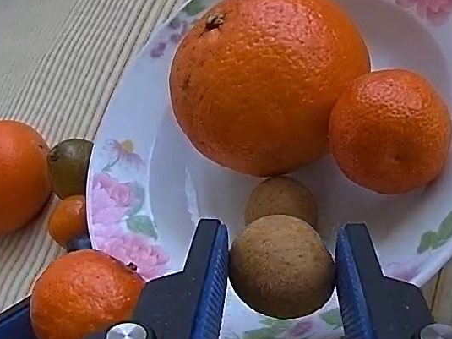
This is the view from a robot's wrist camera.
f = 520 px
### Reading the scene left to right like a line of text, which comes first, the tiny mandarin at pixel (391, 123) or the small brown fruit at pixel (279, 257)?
the small brown fruit

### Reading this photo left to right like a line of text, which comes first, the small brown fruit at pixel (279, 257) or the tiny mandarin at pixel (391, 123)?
the small brown fruit

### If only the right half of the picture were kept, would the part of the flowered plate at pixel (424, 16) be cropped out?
no

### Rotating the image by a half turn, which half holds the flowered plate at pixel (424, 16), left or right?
left

